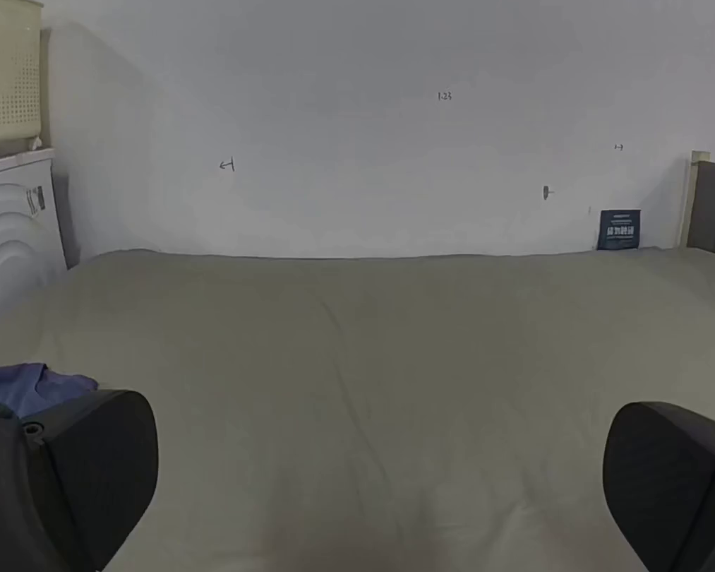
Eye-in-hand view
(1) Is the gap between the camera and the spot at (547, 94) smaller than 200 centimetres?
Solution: yes
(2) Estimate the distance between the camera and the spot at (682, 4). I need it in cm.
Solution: 83.5 centimetres
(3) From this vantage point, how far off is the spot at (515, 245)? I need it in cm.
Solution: 119.8 centimetres
